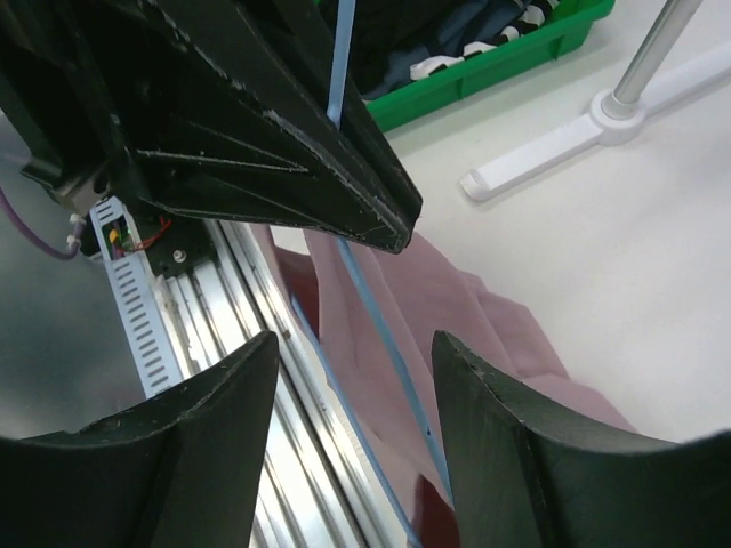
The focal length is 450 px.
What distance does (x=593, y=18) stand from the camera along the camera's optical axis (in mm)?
478

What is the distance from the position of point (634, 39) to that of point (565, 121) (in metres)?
0.152

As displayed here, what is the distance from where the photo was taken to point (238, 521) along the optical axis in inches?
3.96

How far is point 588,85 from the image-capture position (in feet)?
1.688

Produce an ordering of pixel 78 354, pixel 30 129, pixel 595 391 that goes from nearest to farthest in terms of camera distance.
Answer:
pixel 30 129 → pixel 595 391 → pixel 78 354

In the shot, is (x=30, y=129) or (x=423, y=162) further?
(x=423, y=162)

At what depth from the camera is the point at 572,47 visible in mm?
523

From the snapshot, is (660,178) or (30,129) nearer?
(30,129)

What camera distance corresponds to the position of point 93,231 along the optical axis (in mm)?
514

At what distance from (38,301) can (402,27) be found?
49.2 centimetres

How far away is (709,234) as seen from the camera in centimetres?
43.4

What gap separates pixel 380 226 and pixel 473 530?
0.080 metres

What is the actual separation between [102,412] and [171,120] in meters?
0.411

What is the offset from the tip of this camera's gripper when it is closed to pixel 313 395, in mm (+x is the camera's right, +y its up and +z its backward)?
(-45, -90, -271)

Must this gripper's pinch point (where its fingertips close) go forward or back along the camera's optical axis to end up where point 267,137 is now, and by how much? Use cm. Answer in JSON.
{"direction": "back", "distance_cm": 3.3}

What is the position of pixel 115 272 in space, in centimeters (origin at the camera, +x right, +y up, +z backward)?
(-27.5, 0.6, -48.9)

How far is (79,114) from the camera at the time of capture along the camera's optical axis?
0.115 meters

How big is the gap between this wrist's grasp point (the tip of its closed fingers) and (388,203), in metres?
0.046

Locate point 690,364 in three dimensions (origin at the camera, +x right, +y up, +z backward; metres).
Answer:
(0.288, -0.077, -0.392)

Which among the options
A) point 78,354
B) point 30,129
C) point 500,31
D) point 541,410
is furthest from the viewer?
point 500,31

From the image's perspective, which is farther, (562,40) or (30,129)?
(562,40)

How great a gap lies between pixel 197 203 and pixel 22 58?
0.054m

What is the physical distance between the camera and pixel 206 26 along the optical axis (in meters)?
0.090

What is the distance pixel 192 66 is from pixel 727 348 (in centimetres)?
47.7

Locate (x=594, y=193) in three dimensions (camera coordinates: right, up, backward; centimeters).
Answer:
(23.9, 8.8, -46.4)

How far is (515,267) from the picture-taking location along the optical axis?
0.443m

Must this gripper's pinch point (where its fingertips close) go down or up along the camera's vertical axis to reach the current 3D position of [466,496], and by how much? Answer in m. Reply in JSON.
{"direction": "down", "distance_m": 0.030}
